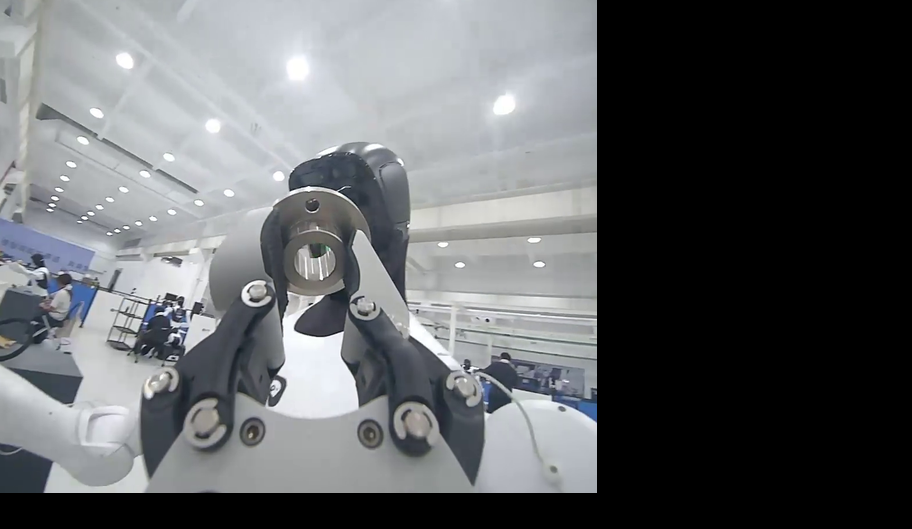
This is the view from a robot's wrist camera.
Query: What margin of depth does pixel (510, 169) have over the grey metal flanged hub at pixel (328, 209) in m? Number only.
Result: 4.65
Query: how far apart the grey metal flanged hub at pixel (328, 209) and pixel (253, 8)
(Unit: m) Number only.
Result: 4.80
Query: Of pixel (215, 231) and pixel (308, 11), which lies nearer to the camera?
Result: pixel (308, 11)
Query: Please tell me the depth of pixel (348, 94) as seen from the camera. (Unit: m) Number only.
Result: 4.39
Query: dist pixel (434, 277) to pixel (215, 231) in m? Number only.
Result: 6.56
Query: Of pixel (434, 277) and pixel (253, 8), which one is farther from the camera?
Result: pixel (434, 277)
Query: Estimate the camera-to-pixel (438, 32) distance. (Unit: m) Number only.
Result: 3.31
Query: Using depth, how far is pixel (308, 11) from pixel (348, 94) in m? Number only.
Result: 1.30
